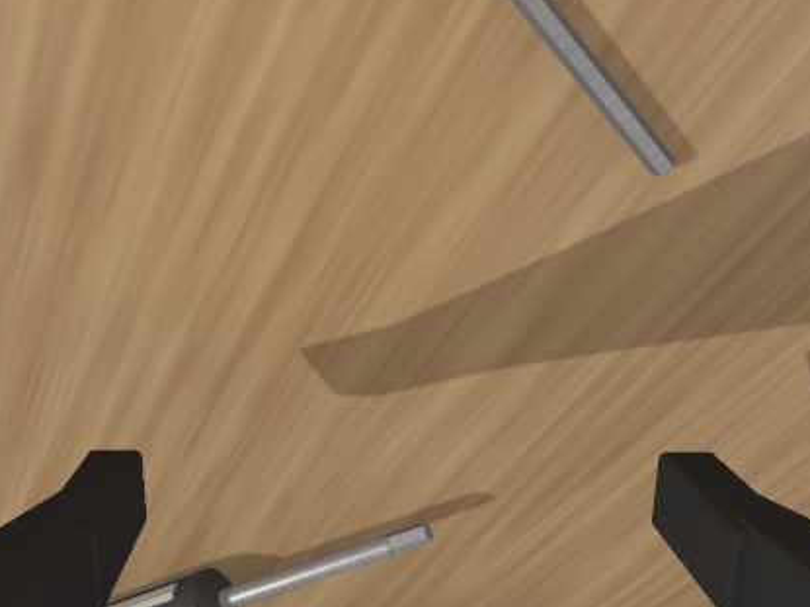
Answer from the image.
Range to the driver bit at (553, 28)?
Options: 9.9 cm | 15.5 cm | 6.3 cm | 4.1 cm
9.9 cm

lateral offset of the screwdriver at (215, 602) from the gripper fingers?
Options: right: 4.2 cm | left: 4.2 cm
left: 4.2 cm

How should I move — left/right, up/down — so the gripper aims at the driver bit at (553, 28)?
Options: right: 2.0 cm, then down: 7.8 cm | left: 2.0 cm, then down: 7.8 cm | right: 2.0 cm, then up: 7.8 cm | left: 2.0 cm, then up: 7.8 cm
right: 2.0 cm, then up: 7.8 cm

Sighting down the gripper, is the point at (471, 219) within 3.1 cm of that line?
Options: Yes | No
No

